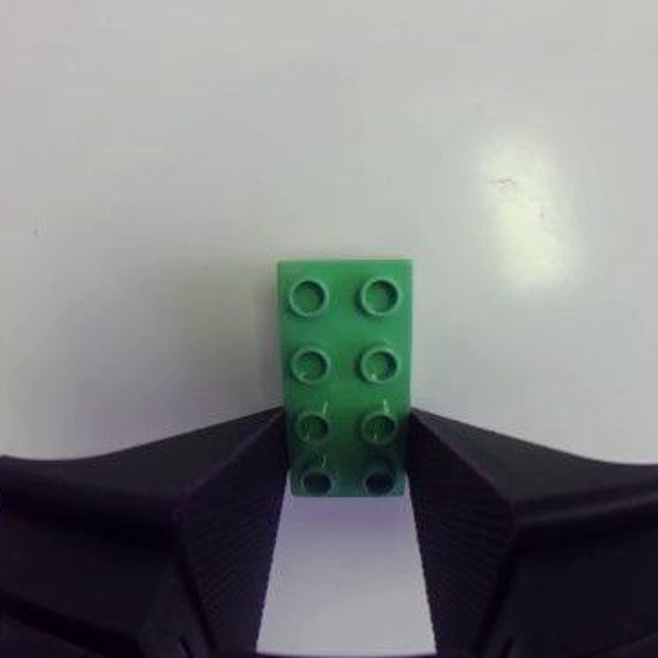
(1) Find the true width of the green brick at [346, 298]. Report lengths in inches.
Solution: 1.3 in
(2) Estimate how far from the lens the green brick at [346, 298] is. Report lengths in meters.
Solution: 0.104 m
